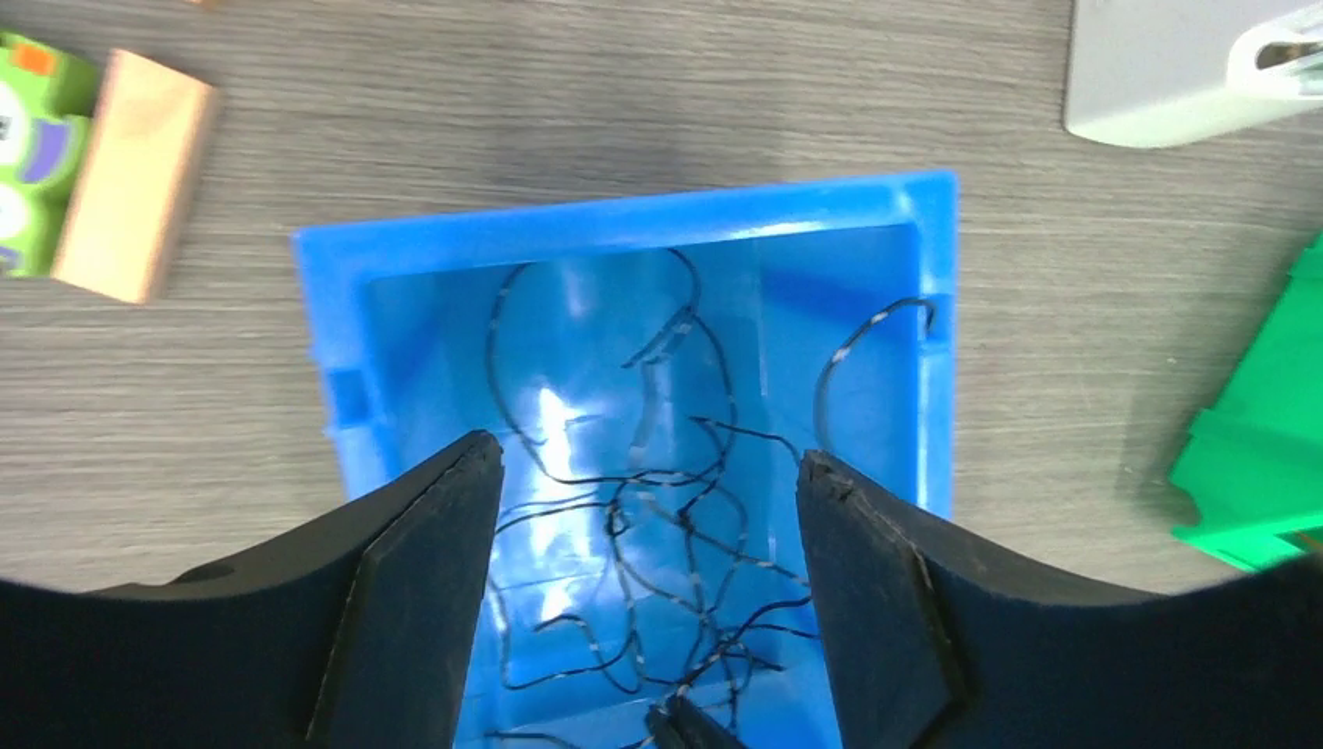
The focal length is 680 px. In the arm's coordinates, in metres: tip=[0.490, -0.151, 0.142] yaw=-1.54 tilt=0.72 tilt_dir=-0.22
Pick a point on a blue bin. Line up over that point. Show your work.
Blue bin: pixel (677, 315)
Where the gripper would land: (584, 368)
Error right in the image ≈ 0.037 m
Error up in the image ≈ 0.021 m
Image right, in the arm's axes = (cos(yaw), sin(yaw)) = (cos(-1.54), sin(-1.54)) = (0.031, -1.000)
Image up, in the arm's axes = (-sin(yaw), cos(yaw)) = (1.000, 0.031)
Move = error right × image right + error up × image up = 0.037 × (0.031, -1.000) + 0.021 × (1.000, 0.031) = (0.022, -0.036) m
Goal = tip + move = (0.490, -0.151) + (0.022, -0.036) = (0.512, -0.187) m
Distance to move = √(0.022² + (-0.036)²) = 0.042 m
Already lined up (within 0.02 m)? 0.042 ≥ 0.02, so no
